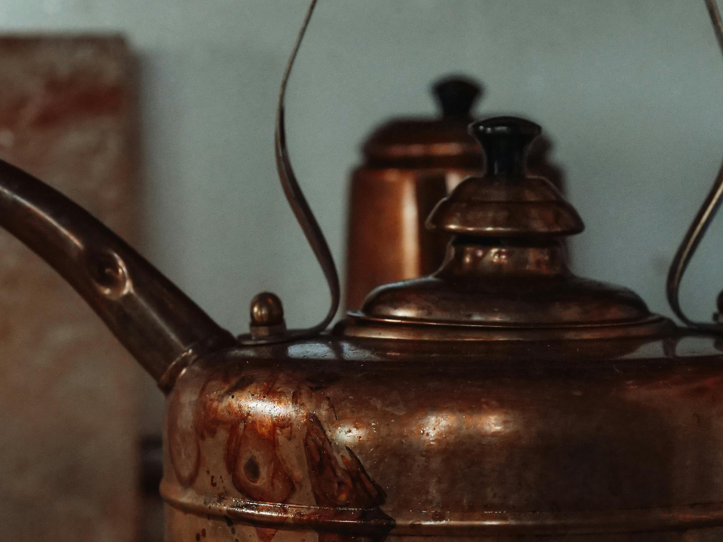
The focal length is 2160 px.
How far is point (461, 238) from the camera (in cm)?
67.2
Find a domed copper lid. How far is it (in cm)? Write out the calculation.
Position in the image: (504, 263)
Edges: (347, 320), (666, 320)
Size in the image = 666 - 347 = 319 px
Real size ≈ 9.8 cm
Depth = focal length * real size / size in the image = 2160 * 9.8 / 319 = 66.4 cm
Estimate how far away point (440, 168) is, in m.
0.914
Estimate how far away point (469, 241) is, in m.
0.670
